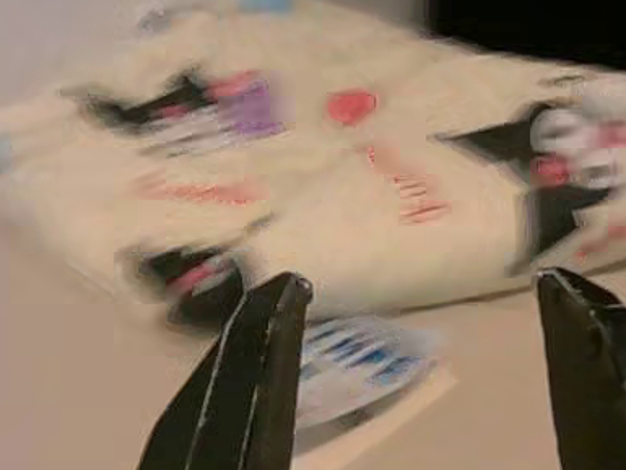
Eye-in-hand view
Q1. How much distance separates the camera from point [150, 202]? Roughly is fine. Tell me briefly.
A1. About 0.79 metres from the camera.

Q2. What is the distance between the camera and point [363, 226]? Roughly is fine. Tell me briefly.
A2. Maybe 0.67 metres.

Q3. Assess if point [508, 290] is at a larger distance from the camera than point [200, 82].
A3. No

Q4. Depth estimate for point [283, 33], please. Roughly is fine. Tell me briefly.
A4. About 1.06 metres from the camera.

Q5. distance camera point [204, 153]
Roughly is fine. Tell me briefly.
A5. That's 0.87 metres.

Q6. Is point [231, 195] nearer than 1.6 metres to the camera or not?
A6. Yes

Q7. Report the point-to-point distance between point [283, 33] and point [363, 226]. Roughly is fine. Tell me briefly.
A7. About 0.52 metres, straight-line.

